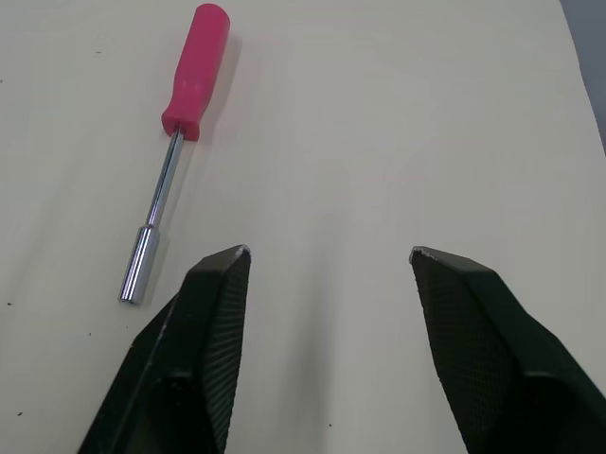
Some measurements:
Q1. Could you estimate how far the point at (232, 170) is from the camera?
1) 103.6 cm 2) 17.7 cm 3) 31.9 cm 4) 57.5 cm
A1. 2) 17.7 cm

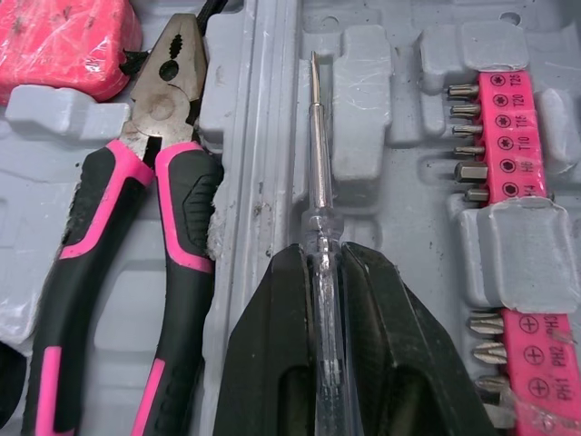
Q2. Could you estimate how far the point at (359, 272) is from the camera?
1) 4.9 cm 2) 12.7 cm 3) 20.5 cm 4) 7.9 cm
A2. 4) 7.9 cm

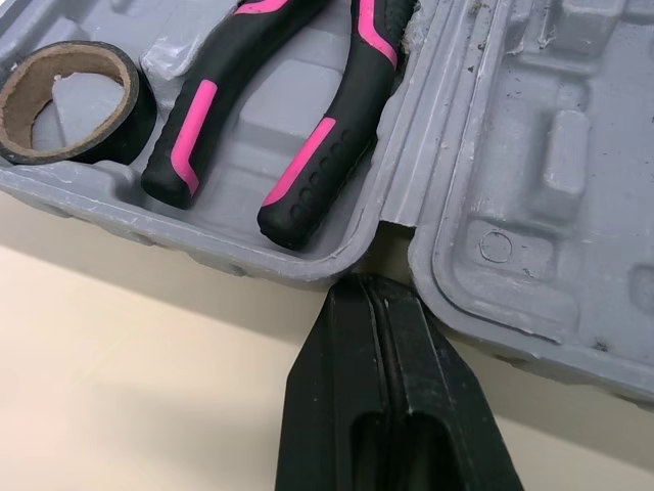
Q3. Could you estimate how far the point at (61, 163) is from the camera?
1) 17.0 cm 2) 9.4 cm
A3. 2) 9.4 cm

